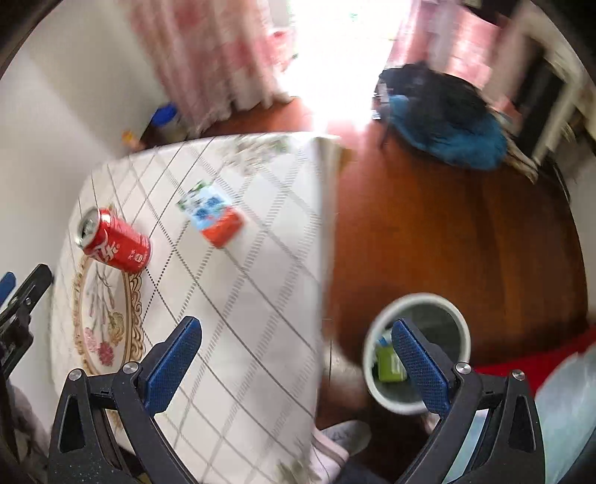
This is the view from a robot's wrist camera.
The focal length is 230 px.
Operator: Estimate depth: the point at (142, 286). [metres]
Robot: 0.280 metres
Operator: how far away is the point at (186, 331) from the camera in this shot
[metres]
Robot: 0.095 metres
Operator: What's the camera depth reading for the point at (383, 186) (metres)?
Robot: 0.806 metres
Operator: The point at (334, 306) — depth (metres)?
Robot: 0.689 metres
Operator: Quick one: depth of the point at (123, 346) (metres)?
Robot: 0.253 metres
